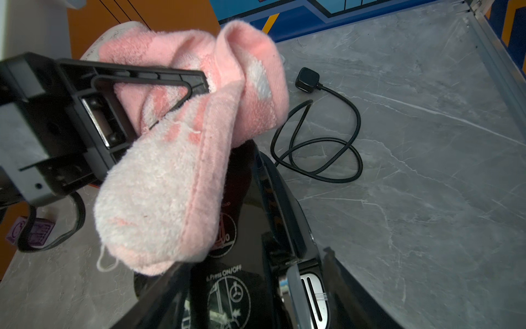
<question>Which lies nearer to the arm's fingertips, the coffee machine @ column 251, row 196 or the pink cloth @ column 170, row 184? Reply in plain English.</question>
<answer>The coffee machine sits closer.</answer>
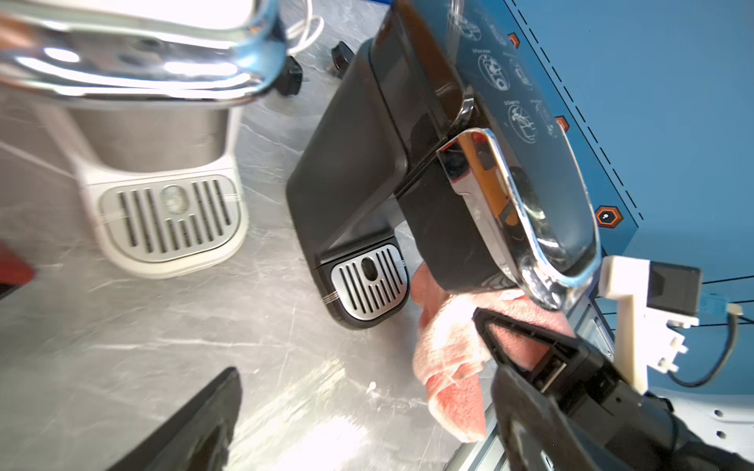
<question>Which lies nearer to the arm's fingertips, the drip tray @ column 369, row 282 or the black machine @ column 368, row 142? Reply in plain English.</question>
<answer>The black machine sits closer.</answer>
